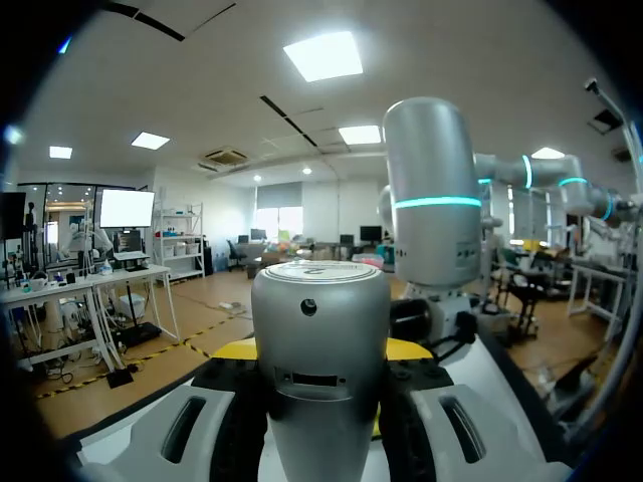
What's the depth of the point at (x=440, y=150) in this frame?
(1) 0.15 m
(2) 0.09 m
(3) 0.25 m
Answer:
(1)
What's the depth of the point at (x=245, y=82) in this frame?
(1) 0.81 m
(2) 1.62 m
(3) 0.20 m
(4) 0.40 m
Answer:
(2)
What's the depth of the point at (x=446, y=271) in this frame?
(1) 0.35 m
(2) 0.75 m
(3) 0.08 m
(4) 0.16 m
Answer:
(4)
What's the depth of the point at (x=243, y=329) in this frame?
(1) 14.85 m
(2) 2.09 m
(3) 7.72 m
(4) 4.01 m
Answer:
(2)
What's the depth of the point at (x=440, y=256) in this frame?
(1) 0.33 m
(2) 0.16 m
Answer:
(2)
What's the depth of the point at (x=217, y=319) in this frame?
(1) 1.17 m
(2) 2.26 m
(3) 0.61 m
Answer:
(2)
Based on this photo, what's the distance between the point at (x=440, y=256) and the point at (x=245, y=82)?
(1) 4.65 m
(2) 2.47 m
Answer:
(2)
